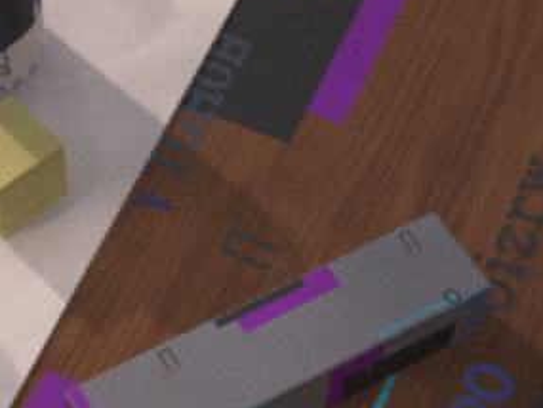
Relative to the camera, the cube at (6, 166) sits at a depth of 0.77 metres.
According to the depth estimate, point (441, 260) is 0.76 metres from the camera.
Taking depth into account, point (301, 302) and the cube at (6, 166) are 0.15 metres apart.
